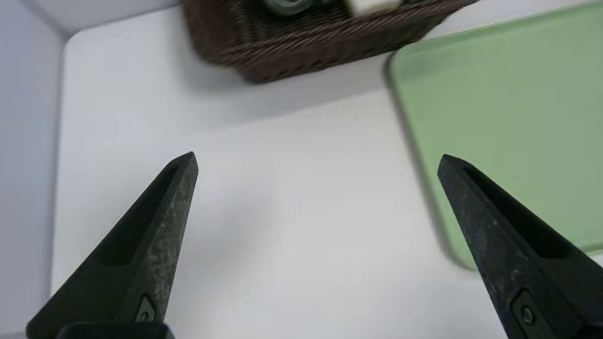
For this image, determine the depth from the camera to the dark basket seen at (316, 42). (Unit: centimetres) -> That's 30.9cm.
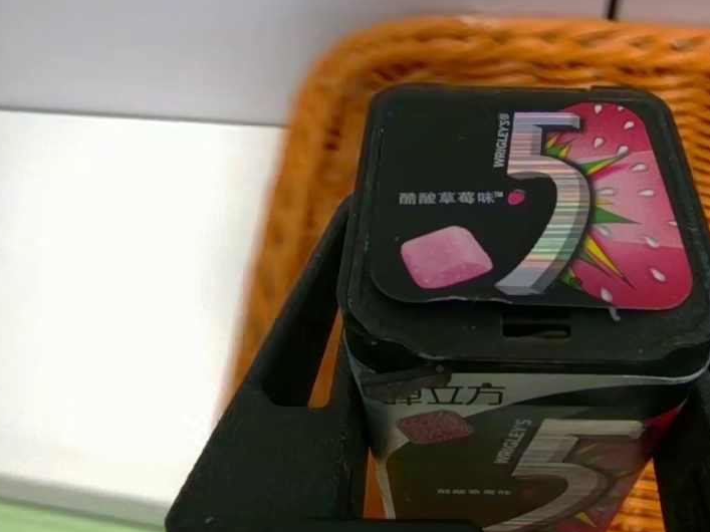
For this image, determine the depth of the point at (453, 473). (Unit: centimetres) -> That's 10.4cm.
